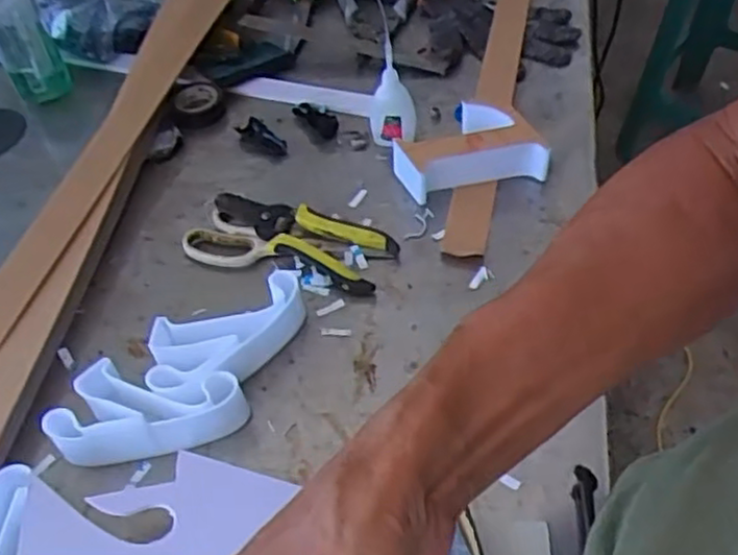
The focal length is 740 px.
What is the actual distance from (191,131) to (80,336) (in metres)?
0.267

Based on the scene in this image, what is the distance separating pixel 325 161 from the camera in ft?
2.453

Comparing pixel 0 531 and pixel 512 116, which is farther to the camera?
pixel 512 116

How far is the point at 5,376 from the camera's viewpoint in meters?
0.584

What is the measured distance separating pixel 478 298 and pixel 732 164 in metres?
0.305

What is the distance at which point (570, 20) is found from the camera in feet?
2.850

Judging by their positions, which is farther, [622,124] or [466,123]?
[622,124]

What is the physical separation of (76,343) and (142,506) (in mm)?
183

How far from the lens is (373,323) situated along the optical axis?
60.9cm

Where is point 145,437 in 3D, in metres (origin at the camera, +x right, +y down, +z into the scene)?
(-0.160, 0.114, 0.531)

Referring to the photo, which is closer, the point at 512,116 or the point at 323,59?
the point at 512,116

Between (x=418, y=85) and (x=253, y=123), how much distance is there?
185mm

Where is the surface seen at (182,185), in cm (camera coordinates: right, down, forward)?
(-18.4, -9.1, 73.5)

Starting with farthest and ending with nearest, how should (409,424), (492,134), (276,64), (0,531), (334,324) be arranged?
1. (276,64)
2. (492,134)
3. (334,324)
4. (0,531)
5. (409,424)

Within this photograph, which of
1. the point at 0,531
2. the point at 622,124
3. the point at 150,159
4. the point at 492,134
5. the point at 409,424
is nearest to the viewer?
the point at 409,424

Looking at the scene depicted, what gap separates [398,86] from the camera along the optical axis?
70.9 cm

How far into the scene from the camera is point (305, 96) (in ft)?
2.661

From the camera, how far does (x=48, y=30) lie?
0.867 m

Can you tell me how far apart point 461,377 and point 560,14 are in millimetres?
706

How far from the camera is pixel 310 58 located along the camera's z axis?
854 mm

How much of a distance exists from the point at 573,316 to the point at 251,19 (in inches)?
26.82

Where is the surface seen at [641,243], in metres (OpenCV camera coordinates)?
(0.117, -0.015, 0.319)

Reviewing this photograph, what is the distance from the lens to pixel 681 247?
0.322 meters
